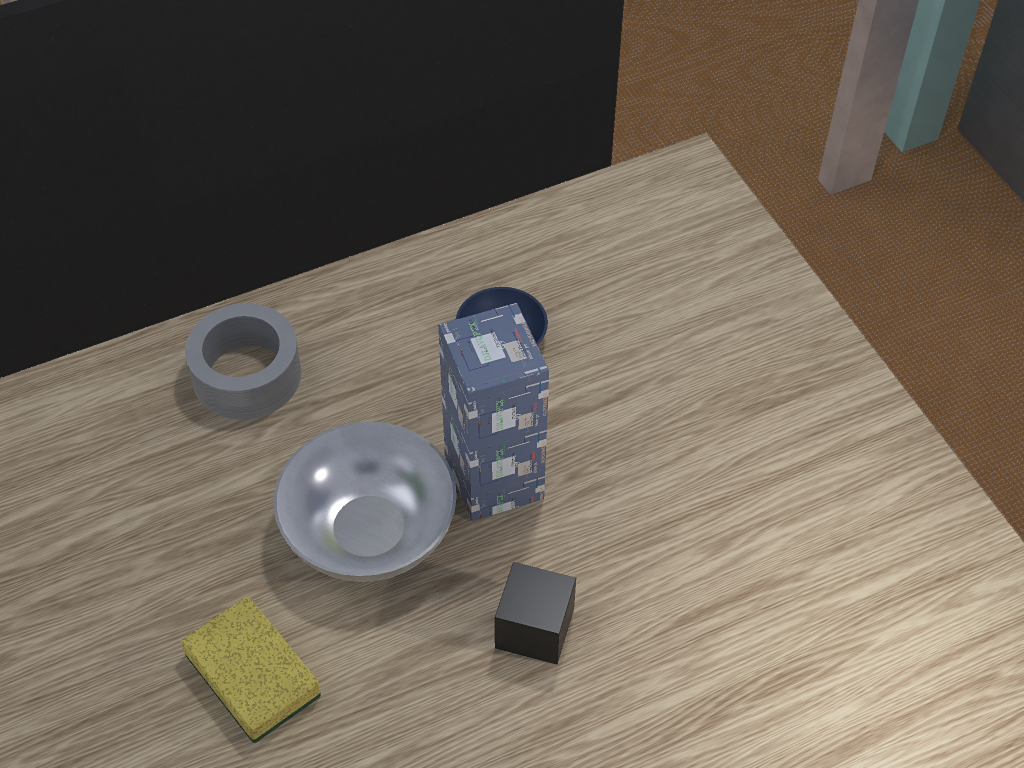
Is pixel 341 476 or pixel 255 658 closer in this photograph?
pixel 255 658

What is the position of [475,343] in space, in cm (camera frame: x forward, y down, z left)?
(137.7, -3.5, 3.1)

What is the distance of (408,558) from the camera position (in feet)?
4.822

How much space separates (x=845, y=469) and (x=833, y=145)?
1.554 meters

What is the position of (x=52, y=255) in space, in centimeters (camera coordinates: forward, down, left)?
(182.6, -14.7, 52.5)

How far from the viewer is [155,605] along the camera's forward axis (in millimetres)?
1454

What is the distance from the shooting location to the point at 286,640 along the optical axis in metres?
1.434

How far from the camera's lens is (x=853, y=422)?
158.0 cm

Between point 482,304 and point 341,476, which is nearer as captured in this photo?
point 341,476

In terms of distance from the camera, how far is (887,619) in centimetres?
145.0

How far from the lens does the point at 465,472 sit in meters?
1.467

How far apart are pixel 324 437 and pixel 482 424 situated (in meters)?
0.190

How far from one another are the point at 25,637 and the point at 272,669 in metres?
0.235

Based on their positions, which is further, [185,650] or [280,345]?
[280,345]

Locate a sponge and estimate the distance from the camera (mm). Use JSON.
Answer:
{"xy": [251, 669], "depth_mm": 1385}

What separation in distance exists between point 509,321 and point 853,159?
69.81 inches

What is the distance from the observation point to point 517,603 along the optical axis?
1392 millimetres

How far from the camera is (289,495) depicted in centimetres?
148.6
